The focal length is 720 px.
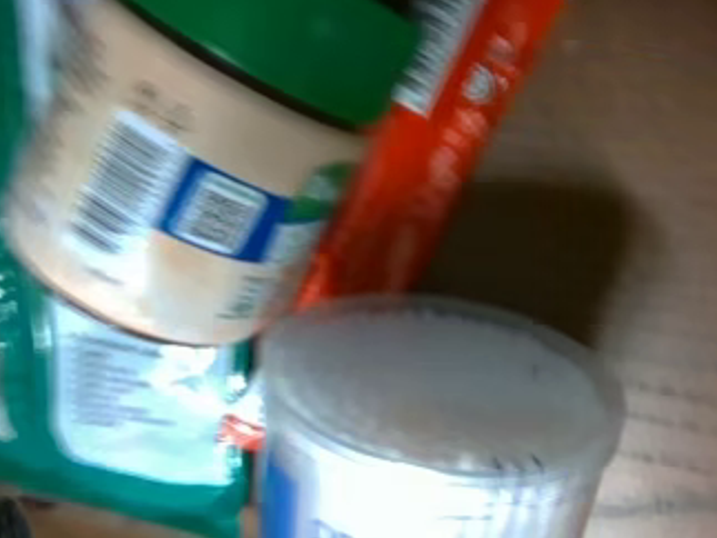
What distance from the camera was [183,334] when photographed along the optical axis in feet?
0.512

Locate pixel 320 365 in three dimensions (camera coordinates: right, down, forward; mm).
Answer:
(-8, 21, 154)

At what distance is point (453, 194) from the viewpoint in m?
0.186

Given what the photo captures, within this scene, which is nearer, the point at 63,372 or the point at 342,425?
the point at 342,425

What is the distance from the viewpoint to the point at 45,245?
14.8cm

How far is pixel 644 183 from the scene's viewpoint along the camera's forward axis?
173 millimetres

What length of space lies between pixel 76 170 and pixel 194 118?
27 mm

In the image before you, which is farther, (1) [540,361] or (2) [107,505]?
(2) [107,505]

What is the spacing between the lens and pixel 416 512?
0.433ft

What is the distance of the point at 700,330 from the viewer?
0.584ft

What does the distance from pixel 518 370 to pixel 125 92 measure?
0.100m

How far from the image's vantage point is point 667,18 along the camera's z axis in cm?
16.3

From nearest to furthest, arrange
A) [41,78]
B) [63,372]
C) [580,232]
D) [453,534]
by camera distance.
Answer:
[453,534] < [580,232] < [41,78] < [63,372]

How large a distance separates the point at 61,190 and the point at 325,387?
0.214 ft

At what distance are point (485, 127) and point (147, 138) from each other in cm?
8.3

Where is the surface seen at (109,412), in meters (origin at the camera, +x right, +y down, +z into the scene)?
(-0.079, 0.046, 0.232)

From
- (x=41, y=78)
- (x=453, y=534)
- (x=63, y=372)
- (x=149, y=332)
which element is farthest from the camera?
(x=63, y=372)

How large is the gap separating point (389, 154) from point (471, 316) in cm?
4.6

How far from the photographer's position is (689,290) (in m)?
0.177

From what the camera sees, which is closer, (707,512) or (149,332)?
(149,332)

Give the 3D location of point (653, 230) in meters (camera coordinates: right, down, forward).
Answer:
(0.073, -0.010, 0.176)

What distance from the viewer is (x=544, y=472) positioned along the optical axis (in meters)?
0.134

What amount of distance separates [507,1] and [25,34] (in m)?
0.130
